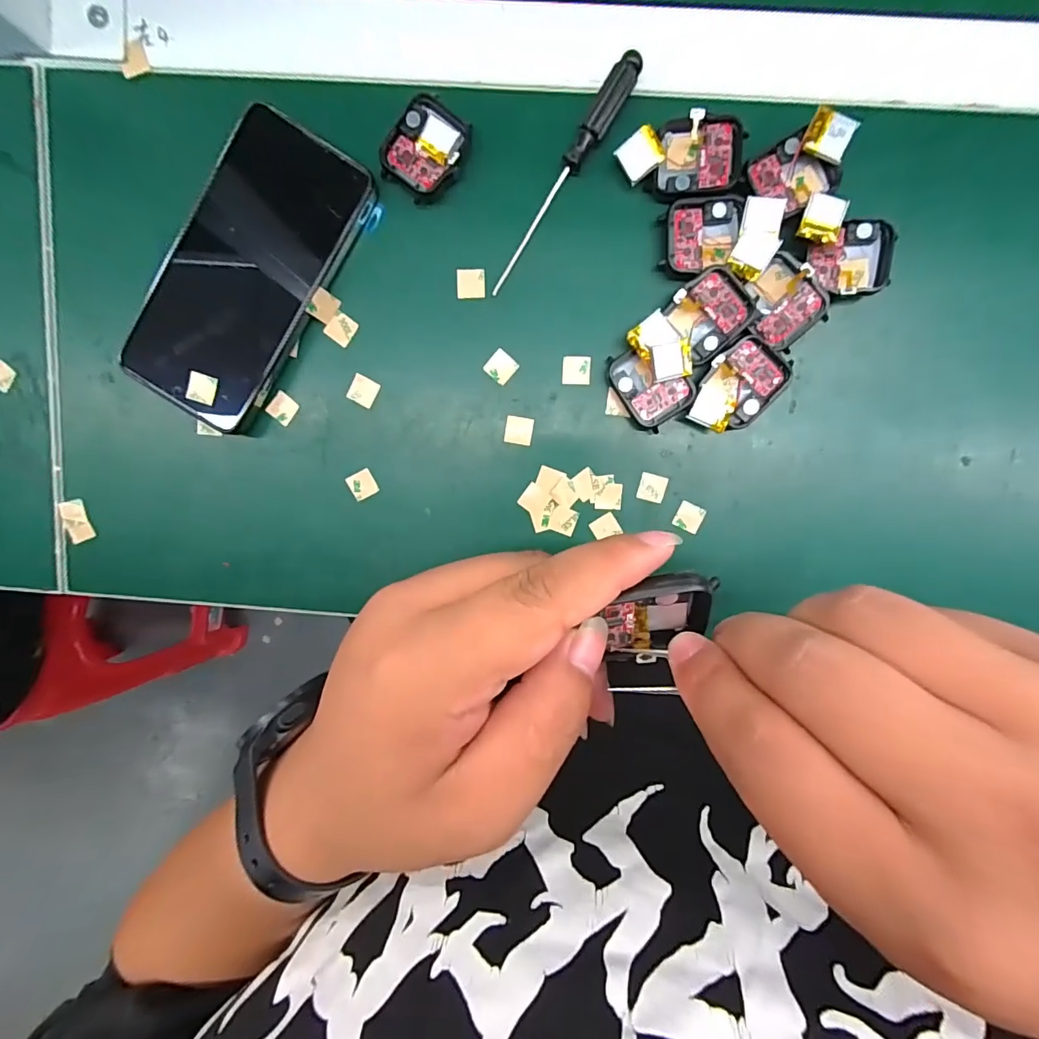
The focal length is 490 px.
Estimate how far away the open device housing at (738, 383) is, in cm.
26.9
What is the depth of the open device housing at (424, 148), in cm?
25.9
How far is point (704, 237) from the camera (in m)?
0.251
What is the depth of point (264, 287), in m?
0.261
